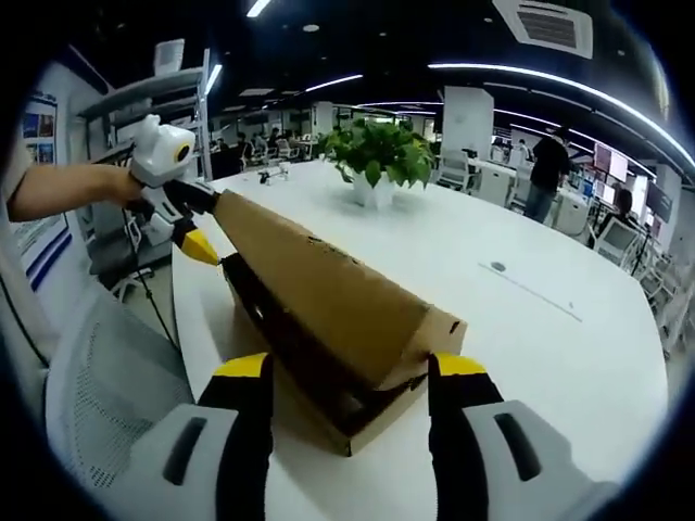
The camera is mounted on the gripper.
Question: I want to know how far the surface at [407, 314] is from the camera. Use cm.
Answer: 7.9 cm.

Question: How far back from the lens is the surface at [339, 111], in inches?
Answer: About 226.1 in from the camera.

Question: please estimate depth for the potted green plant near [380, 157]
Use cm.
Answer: Depth: 61.8 cm.

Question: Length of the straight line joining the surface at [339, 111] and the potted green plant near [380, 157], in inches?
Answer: Just about 256.0 in.

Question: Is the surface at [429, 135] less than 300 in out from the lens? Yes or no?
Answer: yes

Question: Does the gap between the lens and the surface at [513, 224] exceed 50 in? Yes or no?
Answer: no

